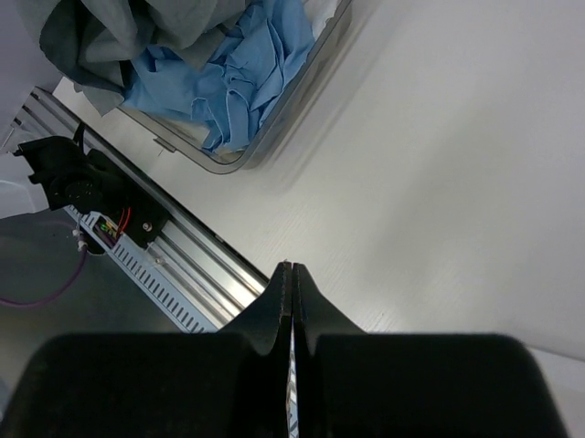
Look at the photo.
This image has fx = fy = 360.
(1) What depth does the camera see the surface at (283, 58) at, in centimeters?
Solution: 41.1 cm
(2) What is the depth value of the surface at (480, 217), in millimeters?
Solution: 411 mm
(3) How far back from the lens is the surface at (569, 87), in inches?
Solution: 15.7 in
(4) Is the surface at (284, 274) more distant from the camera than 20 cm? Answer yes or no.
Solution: no
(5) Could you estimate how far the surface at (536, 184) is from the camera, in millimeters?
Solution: 397 mm
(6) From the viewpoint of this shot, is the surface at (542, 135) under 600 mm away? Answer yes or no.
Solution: yes
